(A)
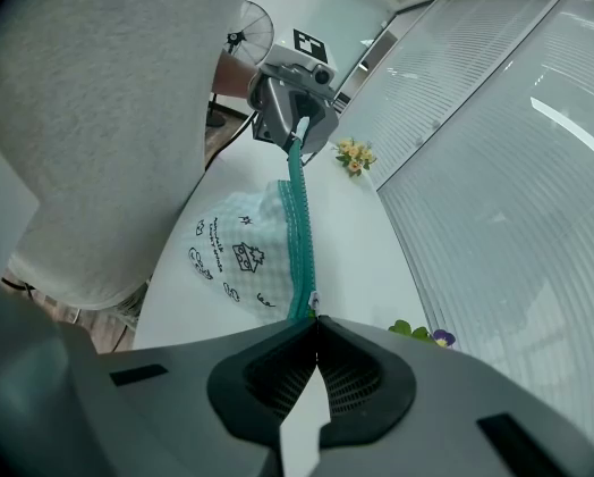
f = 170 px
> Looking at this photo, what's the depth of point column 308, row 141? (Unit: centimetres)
about 15.1 cm
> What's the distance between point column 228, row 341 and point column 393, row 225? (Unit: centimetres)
about 67.7 cm
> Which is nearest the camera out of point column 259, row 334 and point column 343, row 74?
point column 259, row 334
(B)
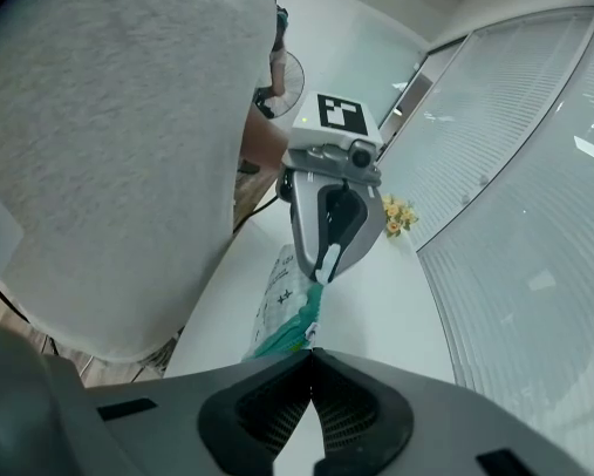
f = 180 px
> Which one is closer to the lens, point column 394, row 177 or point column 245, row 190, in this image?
point column 394, row 177
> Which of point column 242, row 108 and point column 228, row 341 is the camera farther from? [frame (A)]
point column 242, row 108
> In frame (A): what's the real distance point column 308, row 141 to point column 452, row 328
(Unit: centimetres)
about 55.0 cm
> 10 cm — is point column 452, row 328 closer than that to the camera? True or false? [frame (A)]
false
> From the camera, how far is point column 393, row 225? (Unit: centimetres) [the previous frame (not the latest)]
about 60.5 cm
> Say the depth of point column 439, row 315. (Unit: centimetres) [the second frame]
about 42.4 cm
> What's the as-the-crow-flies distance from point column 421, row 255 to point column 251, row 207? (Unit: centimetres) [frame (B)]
about 151.6 cm
